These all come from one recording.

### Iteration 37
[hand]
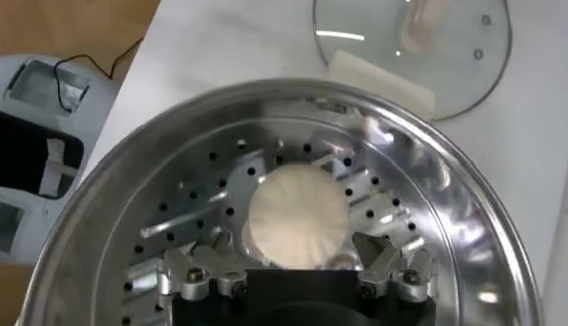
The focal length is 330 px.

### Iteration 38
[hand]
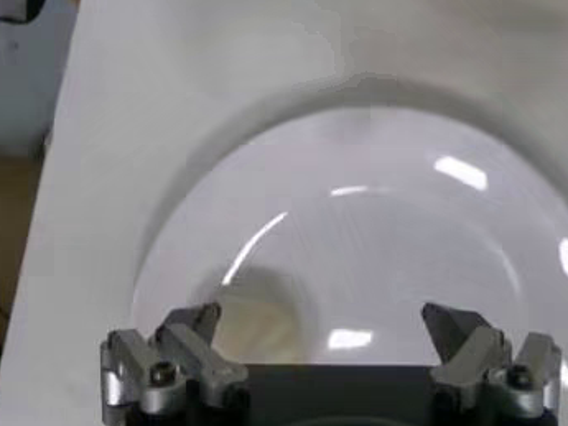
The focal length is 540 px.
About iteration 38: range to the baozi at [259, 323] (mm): 337
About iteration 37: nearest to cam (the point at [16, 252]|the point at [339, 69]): point at [339, 69]
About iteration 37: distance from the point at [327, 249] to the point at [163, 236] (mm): 125
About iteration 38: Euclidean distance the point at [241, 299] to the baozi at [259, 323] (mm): 23
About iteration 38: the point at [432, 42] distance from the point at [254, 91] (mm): 128
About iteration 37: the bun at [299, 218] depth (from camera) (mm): 221
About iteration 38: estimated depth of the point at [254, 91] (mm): 366
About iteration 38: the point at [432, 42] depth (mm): 367
